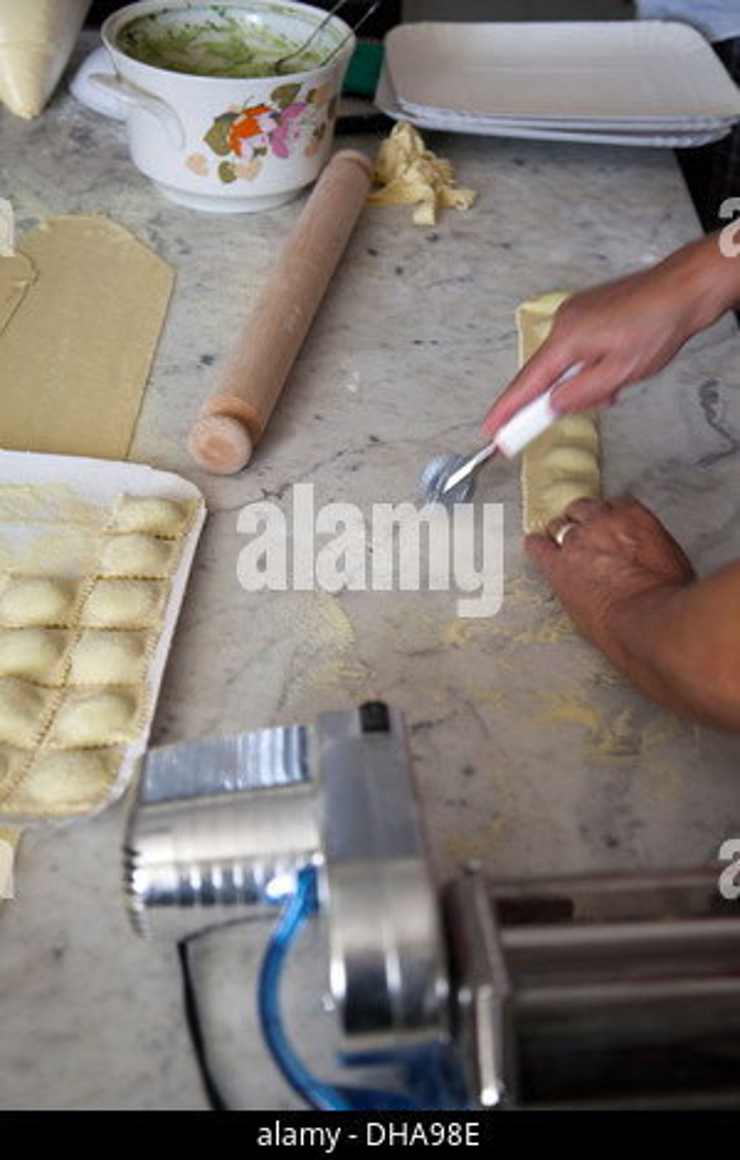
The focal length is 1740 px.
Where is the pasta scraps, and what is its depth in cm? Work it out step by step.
Location: (415, 176)
Edges: (381, 146), (467, 208)
Apparent span = √((467 − 381)² + (208 − 146)²) = 106 px
Physical span ≈ 9.6 cm
Depth = focal length × physical span ÷ apparent span = 1740 × 9.6 ÷ 106 = 157.6 cm
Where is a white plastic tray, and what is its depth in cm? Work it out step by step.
Location: (543, 127)
Edges: (376, 104), (726, 134)
Apparent span = √((726 − 376)² + (134 − 104)²) = 351 px
Physical span ≈ 32.3 cm
Depth = focal length × physical span ÷ apparent span = 1740 × 32.3 ÷ 351 = 160.1 cm
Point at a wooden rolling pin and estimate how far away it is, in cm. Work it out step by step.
Location: (279, 319)
Edges: (208, 470), (358, 154)
Apparent span = √((358 − 208)² + (470 − 154)²) = 350 px
Physical span ≈ 26.8 cm
Depth = focal length × physical span ÷ apparent span = 1740 × 26.8 ÷ 350 = 133.2 cm
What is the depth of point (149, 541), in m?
1.184
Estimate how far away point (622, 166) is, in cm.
166.5
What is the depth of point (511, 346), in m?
1.416
